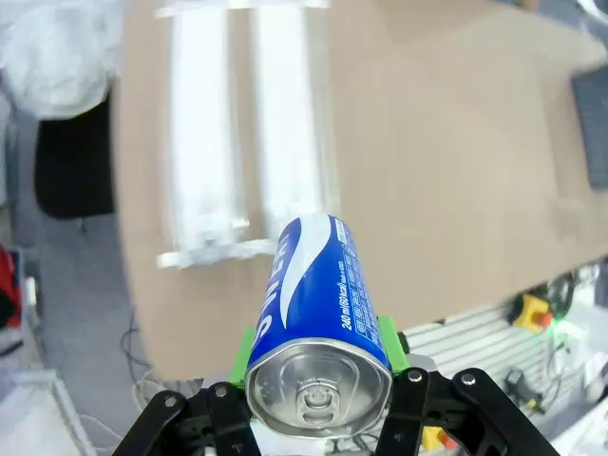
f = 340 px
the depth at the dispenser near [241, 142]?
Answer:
About 43.6 centimeters.
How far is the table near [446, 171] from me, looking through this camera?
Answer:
The camera is 50.3 centimeters from the table near [446, 171].
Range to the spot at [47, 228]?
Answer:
116.5 centimeters from the camera.
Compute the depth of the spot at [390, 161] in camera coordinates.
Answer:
Depth: 48.3 centimeters.
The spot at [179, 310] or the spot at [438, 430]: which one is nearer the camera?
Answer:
The spot at [179, 310] is closer.
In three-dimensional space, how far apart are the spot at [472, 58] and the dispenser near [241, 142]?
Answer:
The distance is about 43.2 centimeters.
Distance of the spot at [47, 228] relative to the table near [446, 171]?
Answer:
I'd say 149.8 centimeters.
